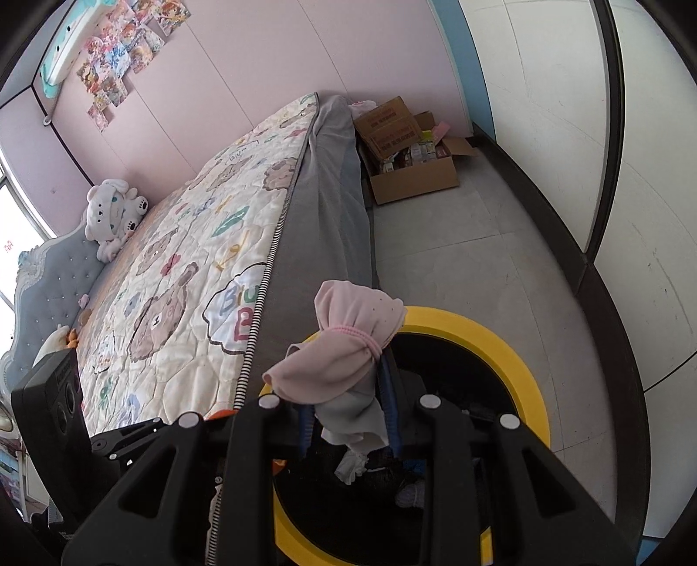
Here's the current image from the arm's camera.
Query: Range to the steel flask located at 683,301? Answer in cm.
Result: no steel flask in this image
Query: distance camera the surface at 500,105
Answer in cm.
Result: 73.6 cm
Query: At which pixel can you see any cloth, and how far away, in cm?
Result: 344,352, 9.4 cm
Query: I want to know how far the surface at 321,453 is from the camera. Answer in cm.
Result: 29.4 cm
